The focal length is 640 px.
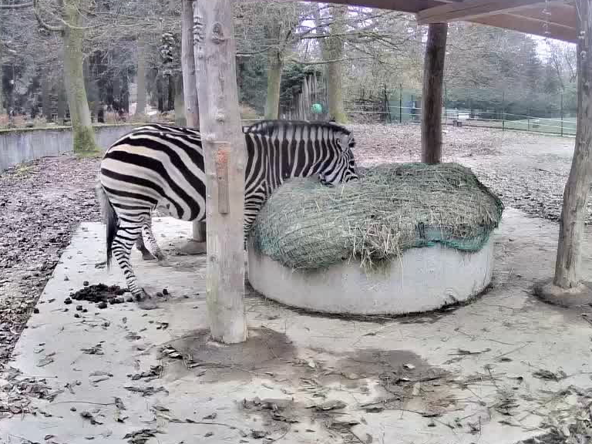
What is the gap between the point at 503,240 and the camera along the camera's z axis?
782 centimetres

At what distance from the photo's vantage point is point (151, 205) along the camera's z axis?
6.11 meters

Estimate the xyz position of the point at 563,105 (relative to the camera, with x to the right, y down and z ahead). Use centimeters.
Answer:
(922, -400, 2158)

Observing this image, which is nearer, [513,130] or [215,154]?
[215,154]

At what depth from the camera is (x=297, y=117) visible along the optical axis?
68.7 ft

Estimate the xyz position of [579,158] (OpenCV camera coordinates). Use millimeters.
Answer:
(2490, -559, 5502)

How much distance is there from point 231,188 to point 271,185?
247 centimetres

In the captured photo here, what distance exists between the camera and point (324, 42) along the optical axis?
16278 millimetres

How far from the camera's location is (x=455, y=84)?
23921 mm

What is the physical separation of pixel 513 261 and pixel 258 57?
52.2 feet

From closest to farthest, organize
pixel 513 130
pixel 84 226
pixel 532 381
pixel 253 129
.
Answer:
pixel 532 381 → pixel 253 129 → pixel 84 226 → pixel 513 130

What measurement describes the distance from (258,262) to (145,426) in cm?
248

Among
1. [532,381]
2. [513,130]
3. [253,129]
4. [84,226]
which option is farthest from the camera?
[513,130]

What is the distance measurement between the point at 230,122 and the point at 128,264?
2245mm

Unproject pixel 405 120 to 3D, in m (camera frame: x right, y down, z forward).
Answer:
(4.14, -3.82, 23.75)

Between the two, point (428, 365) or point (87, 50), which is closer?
point (428, 365)

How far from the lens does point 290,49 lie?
53.4 ft

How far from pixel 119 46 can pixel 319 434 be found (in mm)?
21789

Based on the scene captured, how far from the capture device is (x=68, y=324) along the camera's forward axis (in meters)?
5.20

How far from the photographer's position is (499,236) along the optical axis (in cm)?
802

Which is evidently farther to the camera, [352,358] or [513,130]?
[513,130]

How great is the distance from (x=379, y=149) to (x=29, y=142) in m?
9.59

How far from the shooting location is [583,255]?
7061 mm
